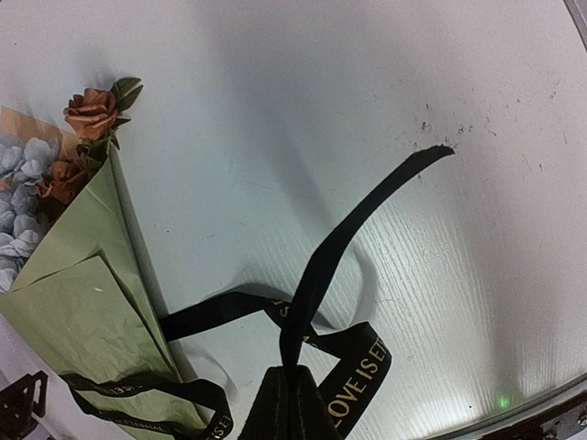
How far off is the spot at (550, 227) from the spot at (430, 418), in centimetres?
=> 21 cm.
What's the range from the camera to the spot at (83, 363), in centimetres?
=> 25 cm.
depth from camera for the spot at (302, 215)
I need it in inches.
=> 9 in.
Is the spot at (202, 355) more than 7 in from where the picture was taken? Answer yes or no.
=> Yes.
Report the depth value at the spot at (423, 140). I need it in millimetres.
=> 187 mm.
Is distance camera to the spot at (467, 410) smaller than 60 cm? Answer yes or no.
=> Yes.
